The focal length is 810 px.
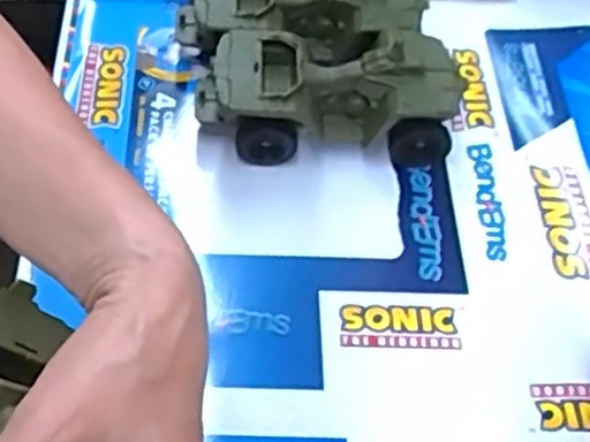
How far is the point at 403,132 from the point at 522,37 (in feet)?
0.58

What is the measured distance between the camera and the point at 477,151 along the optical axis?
2.049 feet

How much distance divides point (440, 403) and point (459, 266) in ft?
0.33

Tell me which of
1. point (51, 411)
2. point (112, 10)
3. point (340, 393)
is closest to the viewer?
point (51, 411)

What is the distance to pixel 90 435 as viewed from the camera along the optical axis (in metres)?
0.24

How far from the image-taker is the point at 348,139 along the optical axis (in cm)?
60.4

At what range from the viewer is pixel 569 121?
2.093 ft

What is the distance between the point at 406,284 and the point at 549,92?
0.22 m

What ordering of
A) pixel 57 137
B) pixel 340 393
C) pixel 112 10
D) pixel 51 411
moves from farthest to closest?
pixel 112 10 > pixel 340 393 > pixel 57 137 > pixel 51 411

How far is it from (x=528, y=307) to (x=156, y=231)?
348mm

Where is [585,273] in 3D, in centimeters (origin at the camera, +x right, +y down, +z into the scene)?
(19.9, 3.5, 57.7)

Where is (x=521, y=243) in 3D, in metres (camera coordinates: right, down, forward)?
(0.159, 0.015, 0.587)

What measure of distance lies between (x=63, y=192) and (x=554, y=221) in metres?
0.41

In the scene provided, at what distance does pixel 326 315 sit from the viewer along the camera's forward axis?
1.793 ft

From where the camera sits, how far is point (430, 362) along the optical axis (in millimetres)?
538

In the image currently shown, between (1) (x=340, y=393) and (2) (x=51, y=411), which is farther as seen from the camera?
(1) (x=340, y=393)

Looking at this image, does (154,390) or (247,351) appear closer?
(154,390)

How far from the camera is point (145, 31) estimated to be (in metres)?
0.67

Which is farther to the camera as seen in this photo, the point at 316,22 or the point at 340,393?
the point at 316,22

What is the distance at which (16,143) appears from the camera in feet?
0.95

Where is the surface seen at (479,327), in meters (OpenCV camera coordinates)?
(0.121, 0.069, 0.550)

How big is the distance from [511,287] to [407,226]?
0.08 meters

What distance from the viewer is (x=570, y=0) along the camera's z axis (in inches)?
28.29
